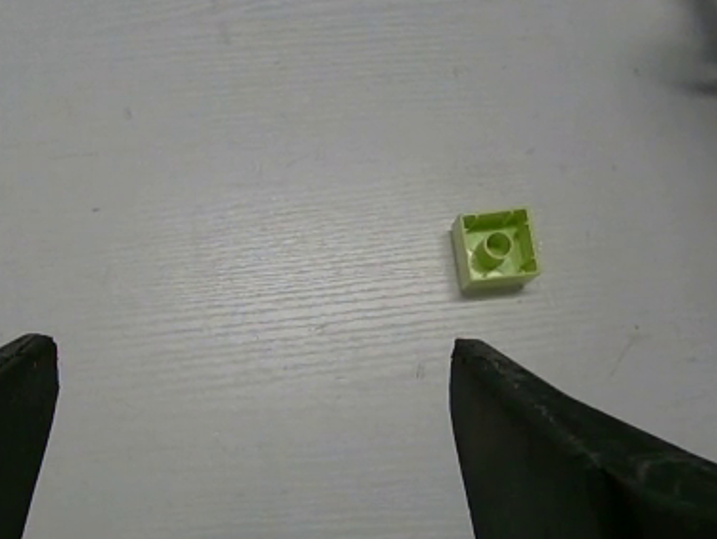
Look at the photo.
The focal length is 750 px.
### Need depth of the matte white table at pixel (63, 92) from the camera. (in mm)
366

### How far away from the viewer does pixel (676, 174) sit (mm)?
379

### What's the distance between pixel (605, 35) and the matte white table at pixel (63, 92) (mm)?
278

